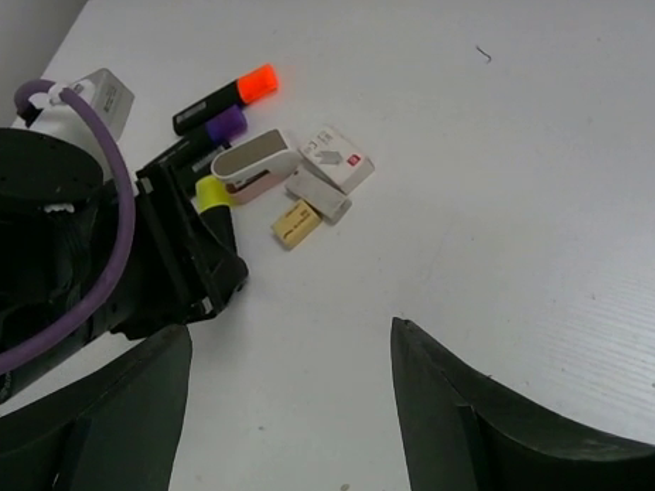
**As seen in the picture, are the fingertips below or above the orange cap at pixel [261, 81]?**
below

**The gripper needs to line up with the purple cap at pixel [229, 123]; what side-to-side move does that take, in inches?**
left: 2.4 in

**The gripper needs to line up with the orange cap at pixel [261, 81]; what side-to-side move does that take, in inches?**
left: 1.4 in

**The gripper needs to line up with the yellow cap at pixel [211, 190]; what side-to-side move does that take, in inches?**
left: 2.9 in

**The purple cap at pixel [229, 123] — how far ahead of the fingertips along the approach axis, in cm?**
31.6 cm

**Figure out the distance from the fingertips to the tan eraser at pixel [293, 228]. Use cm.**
26.9 cm

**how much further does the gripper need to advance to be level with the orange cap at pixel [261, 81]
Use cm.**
34.6 cm

